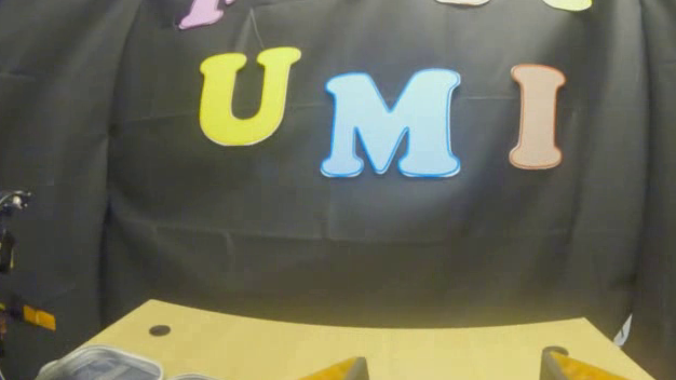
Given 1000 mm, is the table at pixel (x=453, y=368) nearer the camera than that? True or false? True.
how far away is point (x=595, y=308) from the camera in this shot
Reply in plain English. The camera is 703 mm from point (x=595, y=308).
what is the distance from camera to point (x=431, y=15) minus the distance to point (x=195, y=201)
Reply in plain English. That's about -123 mm.
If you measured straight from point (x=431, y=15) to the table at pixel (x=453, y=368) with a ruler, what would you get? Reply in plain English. roughly 897 mm
